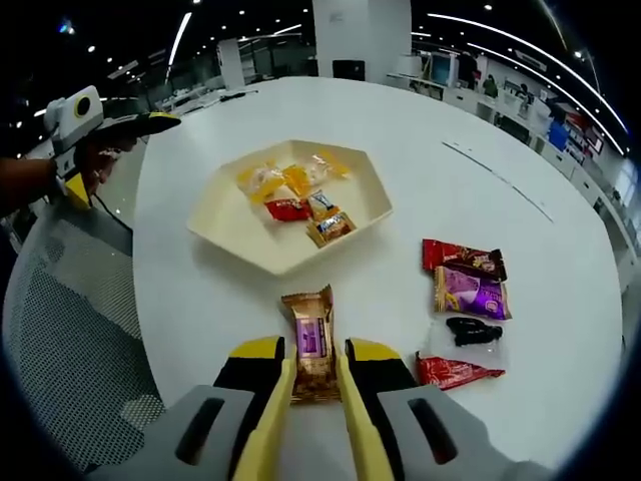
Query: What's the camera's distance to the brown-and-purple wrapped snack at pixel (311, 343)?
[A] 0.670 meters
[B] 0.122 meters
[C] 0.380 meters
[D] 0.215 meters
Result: [B]
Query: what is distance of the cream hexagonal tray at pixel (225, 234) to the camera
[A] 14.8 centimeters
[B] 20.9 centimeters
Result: [B]
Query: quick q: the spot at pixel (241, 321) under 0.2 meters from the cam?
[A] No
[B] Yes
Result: [B]
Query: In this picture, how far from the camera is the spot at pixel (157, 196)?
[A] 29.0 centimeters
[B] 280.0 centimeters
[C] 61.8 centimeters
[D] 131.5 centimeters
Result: [A]
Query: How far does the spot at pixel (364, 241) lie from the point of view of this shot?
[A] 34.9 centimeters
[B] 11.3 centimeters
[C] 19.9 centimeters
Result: [C]
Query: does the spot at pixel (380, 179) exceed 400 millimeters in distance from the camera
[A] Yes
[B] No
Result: [B]
